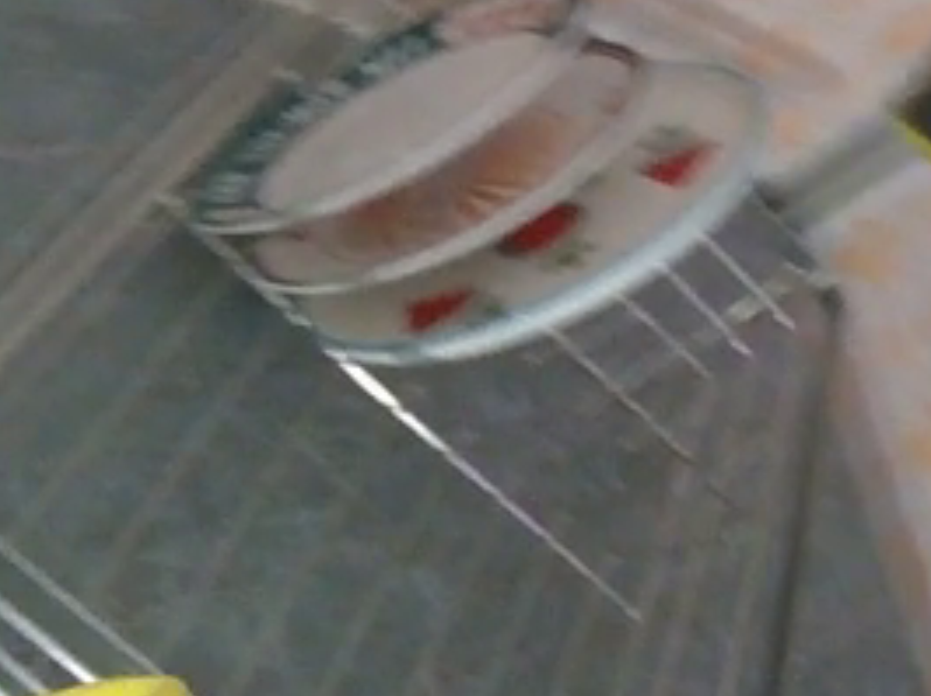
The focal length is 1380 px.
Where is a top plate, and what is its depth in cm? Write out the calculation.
Location: (435, 85)
Edges: (196, 226), (580, 1)
Apparent size = sqrt((580 - 196)^2 + (226 - 1)^2) = 445 px
True size ≈ 17.5 cm
Distance from the camera = focal length * true size / apparent size = 1380 * 17.5 / 445 = 54.3 cm
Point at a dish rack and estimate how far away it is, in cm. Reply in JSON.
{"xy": [467, 610], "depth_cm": 57.9}
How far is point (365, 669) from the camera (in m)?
0.528
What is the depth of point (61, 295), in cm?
51.1
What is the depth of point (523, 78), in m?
0.511
